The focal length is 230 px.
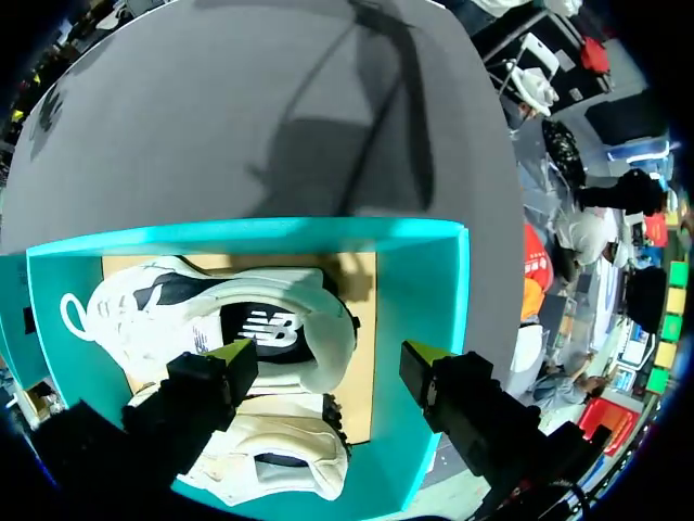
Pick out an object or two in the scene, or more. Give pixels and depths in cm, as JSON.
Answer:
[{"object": "shoebox", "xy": [425, 283], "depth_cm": 14.4}]

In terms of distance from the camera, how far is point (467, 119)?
0.265m

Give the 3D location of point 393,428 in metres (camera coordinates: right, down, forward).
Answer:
(0.056, 0.172, 0.181)

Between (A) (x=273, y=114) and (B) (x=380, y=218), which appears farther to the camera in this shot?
(A) (x=273, y=114)

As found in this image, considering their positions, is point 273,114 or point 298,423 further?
point 273,114

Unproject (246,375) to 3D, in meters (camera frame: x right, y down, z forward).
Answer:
(-0.044, 0.056, 0.094)

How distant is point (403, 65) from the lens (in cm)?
24.6

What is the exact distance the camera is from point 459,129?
0.262m

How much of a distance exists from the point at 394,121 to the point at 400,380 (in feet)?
0.948

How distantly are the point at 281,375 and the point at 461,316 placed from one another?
12.1 centimetres

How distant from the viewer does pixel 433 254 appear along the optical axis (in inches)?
5.28

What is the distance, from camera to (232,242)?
10.8cm

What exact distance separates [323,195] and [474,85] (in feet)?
1.186

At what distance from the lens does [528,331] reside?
22.76 inches

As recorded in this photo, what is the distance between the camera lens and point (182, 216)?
8.30 inches

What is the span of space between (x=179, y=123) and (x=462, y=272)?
0.334m

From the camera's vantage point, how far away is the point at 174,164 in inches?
8.08

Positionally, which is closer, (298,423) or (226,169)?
(298,423)
